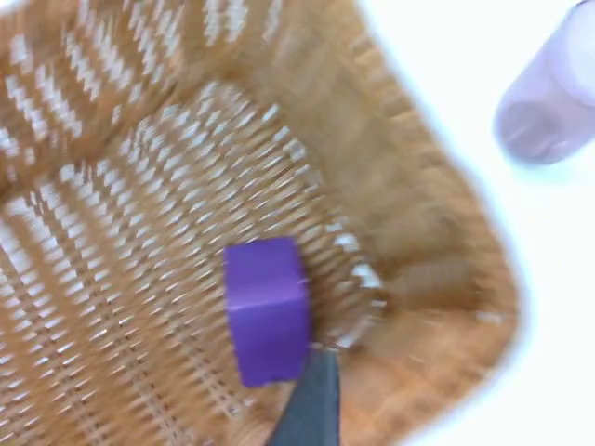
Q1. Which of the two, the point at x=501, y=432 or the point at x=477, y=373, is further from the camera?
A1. The point at x=501, y=432

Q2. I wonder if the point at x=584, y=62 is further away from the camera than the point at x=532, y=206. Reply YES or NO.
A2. NO

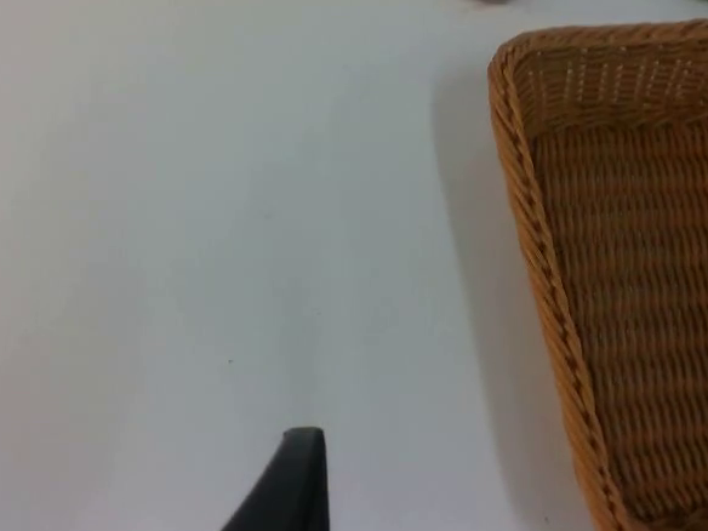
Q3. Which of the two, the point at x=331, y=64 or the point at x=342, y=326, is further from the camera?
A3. The point at x=331, y=64

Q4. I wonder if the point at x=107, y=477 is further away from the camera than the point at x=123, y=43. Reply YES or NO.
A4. NO

